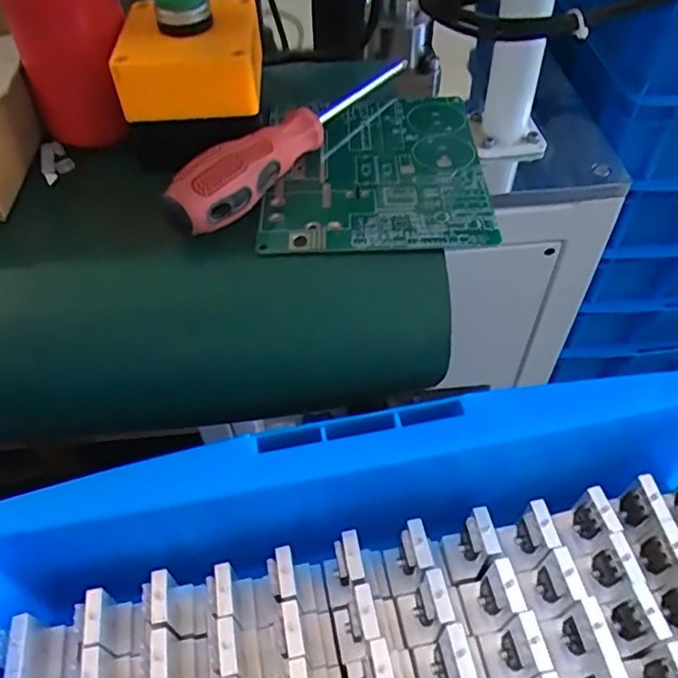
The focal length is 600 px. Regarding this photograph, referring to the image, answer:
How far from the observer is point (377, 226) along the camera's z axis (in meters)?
0.310

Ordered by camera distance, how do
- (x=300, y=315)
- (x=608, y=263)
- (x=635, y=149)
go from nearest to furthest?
(x=300, y=315)
(x=635, y=149)
(x=608, y=263)

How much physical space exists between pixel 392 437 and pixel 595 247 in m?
0.347

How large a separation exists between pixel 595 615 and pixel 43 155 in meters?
0.386

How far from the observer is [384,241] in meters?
0.303

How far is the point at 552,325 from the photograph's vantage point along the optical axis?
0.633 metres

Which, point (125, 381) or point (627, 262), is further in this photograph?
point (627, 262)

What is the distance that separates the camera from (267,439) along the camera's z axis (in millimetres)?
304

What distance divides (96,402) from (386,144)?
22.7 cm

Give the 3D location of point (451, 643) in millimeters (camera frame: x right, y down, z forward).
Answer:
(51, 138, 272)

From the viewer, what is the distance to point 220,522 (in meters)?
0.301

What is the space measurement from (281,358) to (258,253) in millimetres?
62

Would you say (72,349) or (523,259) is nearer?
(72,349)

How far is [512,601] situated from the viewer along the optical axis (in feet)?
0.938

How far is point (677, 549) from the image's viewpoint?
0.299m

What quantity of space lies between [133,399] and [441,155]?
22.6 cm

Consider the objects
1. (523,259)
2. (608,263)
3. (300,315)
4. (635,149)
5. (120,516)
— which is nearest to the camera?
(120,516)

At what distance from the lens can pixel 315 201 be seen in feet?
1.066

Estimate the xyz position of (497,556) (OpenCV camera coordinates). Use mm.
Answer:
(79, 108, 298)

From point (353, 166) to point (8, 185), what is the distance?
201mm

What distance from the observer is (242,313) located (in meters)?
0.325

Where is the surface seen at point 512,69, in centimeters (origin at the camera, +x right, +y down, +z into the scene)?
(14.0, -21.8, 48.6)

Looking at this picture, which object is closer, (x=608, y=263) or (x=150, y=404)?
(x=150, y=404)
